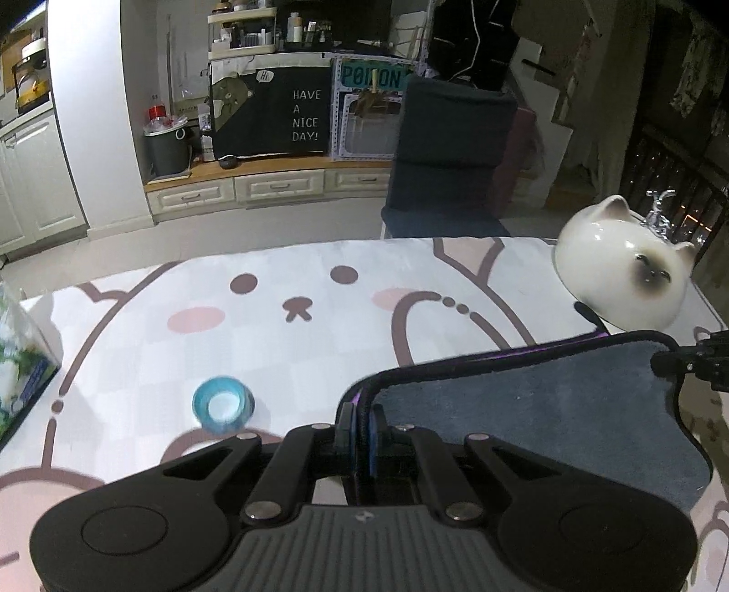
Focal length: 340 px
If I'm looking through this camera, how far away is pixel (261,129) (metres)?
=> 1.466 metres
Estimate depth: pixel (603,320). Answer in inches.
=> 12.0 inches
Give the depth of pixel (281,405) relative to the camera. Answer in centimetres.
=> 21.4 centimetres
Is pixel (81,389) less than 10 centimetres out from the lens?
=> no
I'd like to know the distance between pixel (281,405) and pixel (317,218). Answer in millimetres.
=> 1614 millimetres
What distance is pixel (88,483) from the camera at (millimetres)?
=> 153 millimetres
